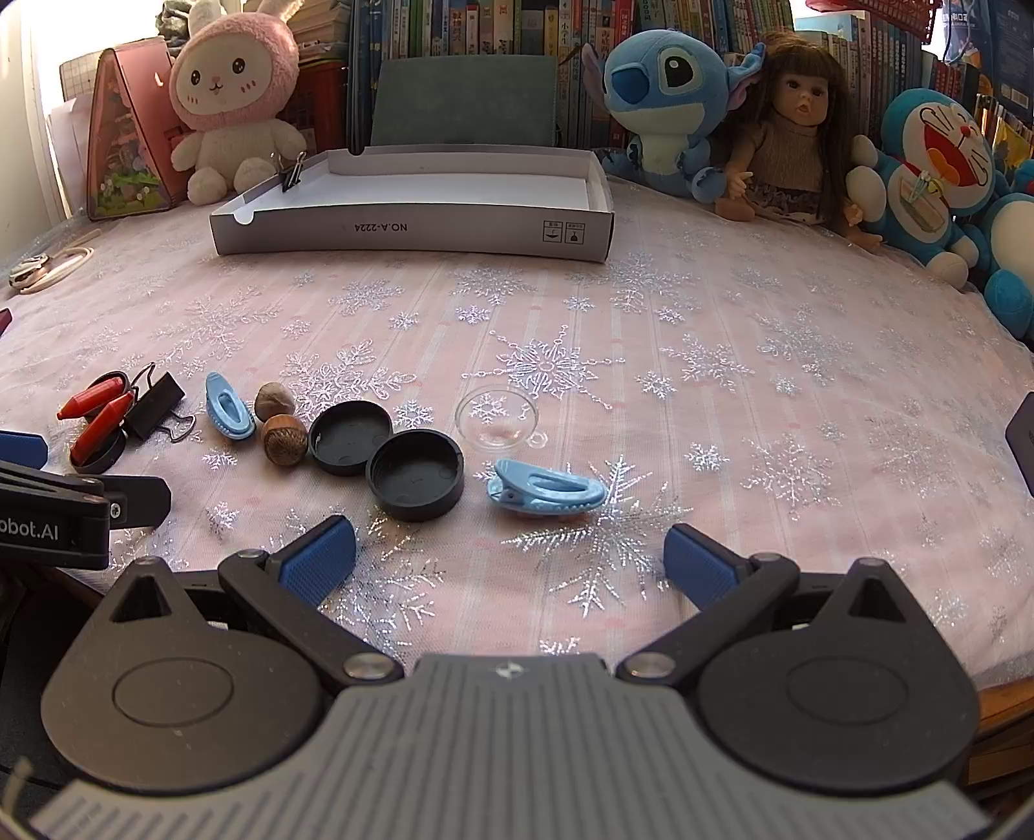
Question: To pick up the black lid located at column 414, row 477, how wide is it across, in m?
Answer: approximately 0.034 meters

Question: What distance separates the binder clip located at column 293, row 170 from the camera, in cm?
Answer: approximately 39.1 centimeters

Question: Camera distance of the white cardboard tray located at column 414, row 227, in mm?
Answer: approximately 296 millimeters

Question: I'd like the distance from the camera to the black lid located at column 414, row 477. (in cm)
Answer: approximately 16.6 centimeters

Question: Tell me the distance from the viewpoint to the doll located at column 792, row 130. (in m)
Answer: approximately 0.385 meters

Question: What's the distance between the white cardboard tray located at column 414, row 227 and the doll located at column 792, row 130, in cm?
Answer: approximately 41.5 centimeters

